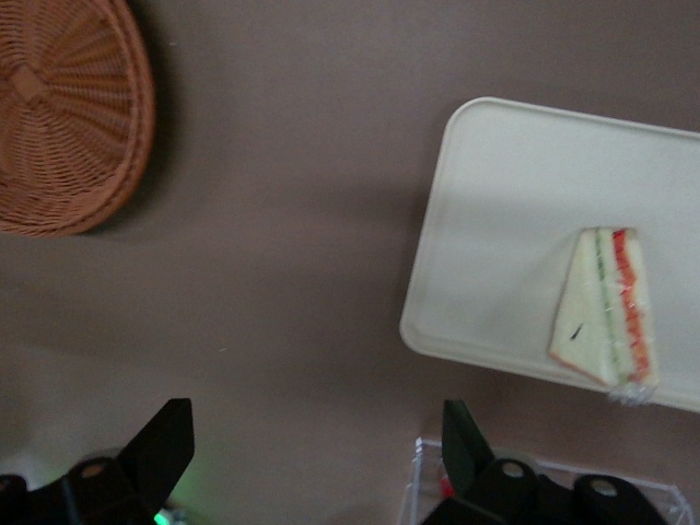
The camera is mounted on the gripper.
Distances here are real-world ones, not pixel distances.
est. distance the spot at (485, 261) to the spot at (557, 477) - 28.4 cm
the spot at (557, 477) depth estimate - 49.8 cm
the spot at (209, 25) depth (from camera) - 38.4 cm
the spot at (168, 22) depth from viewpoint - 38.8 cm
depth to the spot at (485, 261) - 42.9 cm
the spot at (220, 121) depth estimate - 41.4 cm
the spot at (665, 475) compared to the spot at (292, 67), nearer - The spot at (292, 67)
